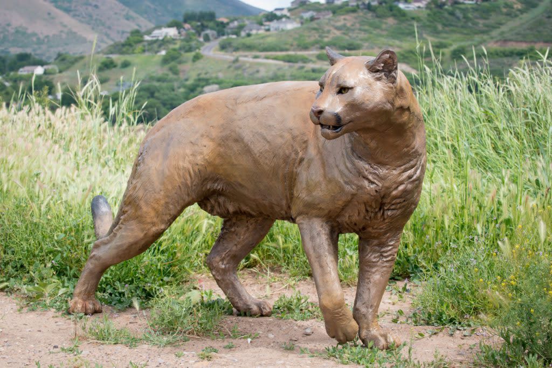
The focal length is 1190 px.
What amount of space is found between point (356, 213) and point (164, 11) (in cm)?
1990

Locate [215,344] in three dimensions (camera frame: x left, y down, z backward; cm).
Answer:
(39, 103, -766)

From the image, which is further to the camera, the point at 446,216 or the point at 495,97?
the point at 495,97

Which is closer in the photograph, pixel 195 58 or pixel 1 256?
pixel 1 256

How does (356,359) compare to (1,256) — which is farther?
(1,256)

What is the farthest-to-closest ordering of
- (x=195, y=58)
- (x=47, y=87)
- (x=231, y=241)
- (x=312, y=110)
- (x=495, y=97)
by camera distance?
(x=195, y=58)
(x=47, y=87)
(x=495, y=97)
(x=231, y=241)
(x=312, y=110)

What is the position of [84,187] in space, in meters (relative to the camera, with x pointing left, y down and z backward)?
(1.82, 0.03, -11.30)

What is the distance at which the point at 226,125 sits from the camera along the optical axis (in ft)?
24.5

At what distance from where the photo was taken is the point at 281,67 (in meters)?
21.3

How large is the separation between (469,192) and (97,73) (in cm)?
1199

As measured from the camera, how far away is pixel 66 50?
23.5 meters

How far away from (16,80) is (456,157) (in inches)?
445

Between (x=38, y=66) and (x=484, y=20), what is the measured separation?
841 cm

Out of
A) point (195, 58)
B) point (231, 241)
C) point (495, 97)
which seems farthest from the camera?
point (195, 58)

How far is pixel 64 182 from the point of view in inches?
455

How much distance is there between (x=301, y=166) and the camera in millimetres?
6840

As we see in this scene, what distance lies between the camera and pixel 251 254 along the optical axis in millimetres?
10977

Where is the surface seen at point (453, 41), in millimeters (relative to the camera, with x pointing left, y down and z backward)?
(-3056, -2456, -20531)

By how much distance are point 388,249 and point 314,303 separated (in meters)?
2.23

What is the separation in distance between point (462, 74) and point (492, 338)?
7.80m

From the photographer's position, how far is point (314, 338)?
7977 millimetres

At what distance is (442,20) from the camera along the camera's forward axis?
71.4 ft

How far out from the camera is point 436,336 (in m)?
7.89
